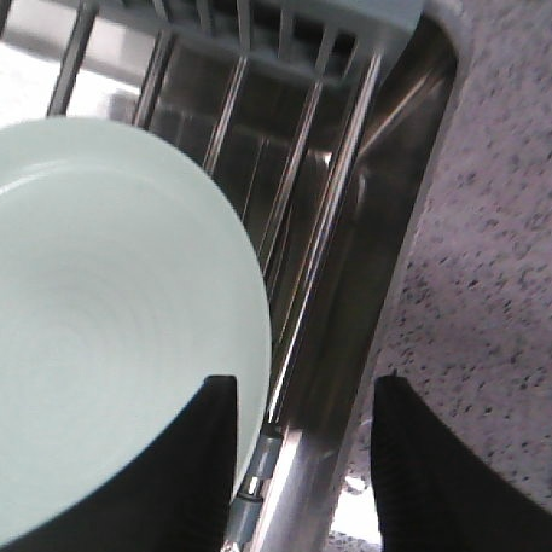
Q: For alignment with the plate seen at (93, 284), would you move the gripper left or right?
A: Left
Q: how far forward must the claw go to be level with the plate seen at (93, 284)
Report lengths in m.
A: ~0.113 m
